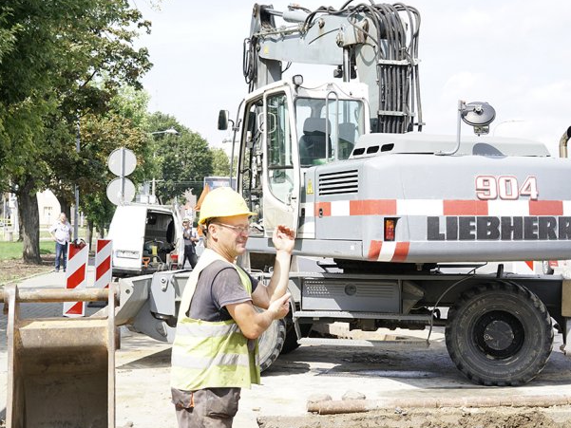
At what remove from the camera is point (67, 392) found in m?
6.32

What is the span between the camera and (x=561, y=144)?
9.94 metres

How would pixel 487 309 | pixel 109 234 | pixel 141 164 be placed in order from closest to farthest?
pixel 487 309 → pixel 109 234 → pixel 141 164

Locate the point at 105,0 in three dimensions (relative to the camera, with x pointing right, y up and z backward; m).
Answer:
(-3.09, 3.68, -15.96)

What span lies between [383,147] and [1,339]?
6.58 metres

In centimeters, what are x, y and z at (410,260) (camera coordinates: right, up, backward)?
(122, -45, -899)

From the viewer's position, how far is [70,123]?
3129cm

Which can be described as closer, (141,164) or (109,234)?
(109,234)

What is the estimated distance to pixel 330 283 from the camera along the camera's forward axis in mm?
10088

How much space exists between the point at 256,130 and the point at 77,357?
18.2 ft

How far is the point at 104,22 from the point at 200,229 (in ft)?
41.3

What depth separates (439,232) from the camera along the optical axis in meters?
8.96

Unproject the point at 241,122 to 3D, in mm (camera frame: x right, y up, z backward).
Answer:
(-530, 1106, -11239)

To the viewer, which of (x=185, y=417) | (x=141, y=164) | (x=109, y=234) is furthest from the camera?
(x=141, y=164)

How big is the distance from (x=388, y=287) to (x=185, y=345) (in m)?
6.04

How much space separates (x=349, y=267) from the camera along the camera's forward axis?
1035 cm

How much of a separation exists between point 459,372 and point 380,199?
2867 mm

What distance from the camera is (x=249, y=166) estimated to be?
443 inches

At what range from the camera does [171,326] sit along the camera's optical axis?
10.2 metres

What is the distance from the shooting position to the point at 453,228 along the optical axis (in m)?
8.98

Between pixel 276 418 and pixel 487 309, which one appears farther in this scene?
pixel 487 309

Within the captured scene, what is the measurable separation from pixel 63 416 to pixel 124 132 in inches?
1221

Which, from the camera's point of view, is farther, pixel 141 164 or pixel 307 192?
pixel 141 164
